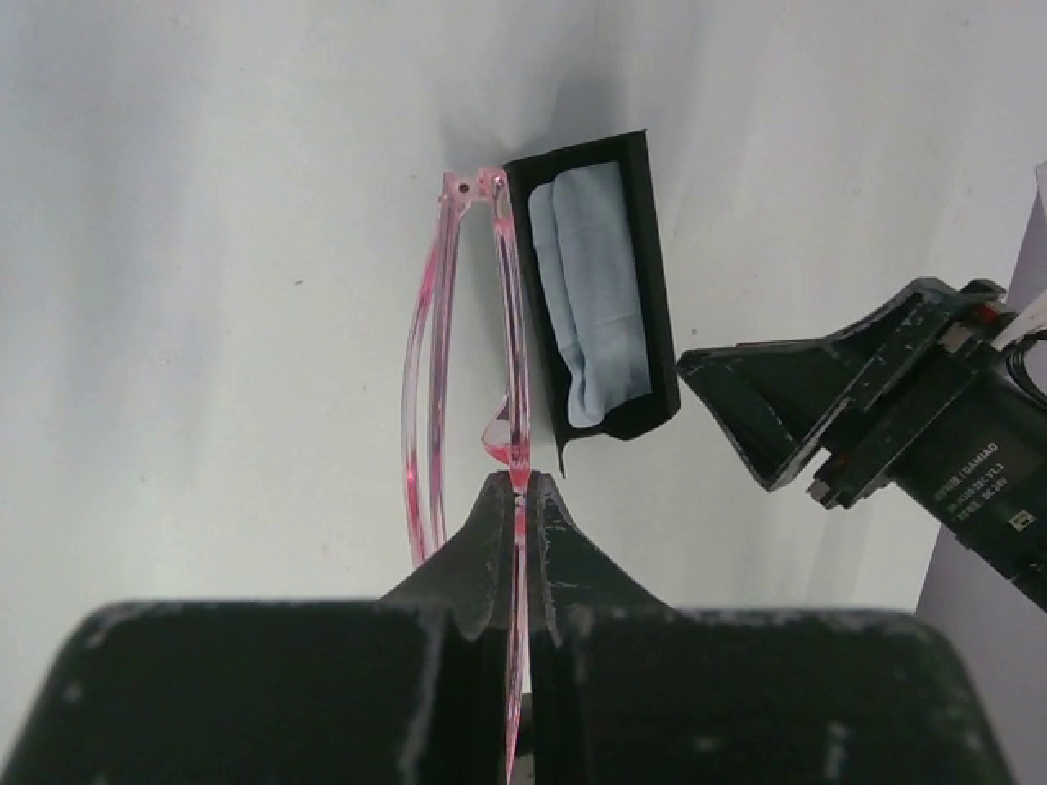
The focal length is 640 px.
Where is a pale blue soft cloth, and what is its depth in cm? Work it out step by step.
Pixel: (579, 224)
Endpoints: (570, 171), (611, 409)
Apparent span = √((611 − 570)² + (409 − 171)²) = 242 px
Physical span ≈ 13.3 cm
Depth = focal length × physical span / apparent span = 640 × 13.3 / 242 = 35.2 cm
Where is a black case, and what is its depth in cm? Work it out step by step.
Pixel: (638, 416)
Endpoints: (574, 146), (621, 438)
Apparent span = √((621 − 574)² + (438 − 146)²) = 296 px
Physical span ≈ 16.1 cm
Depth = focal length × physical span / apparent span = 640 × 16.1 / 296 = 34.8 cm
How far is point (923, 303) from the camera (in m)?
0.218
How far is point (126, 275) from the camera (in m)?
0.230
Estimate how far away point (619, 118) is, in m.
0.346
